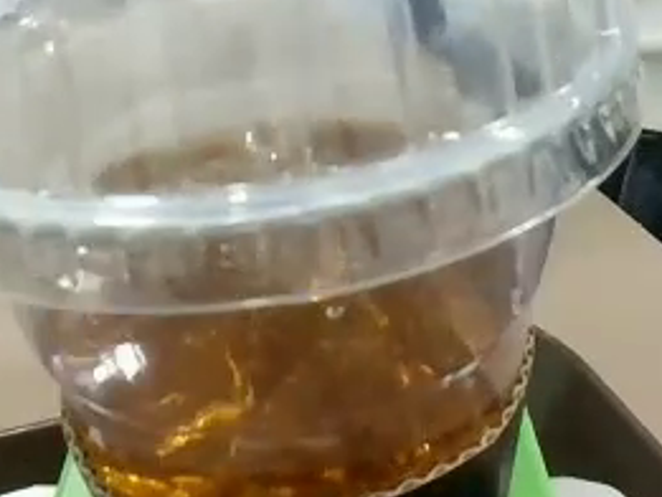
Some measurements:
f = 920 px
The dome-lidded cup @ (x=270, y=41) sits 7.5cm from the camera.
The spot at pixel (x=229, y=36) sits 7.5cm from the camera.
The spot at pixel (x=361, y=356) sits 8.6cm from the camera.
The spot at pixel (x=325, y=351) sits 8.5cm from the camera.
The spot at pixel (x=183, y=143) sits 7.6cm from the camera.
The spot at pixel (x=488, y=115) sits 7.9cm from the camera.
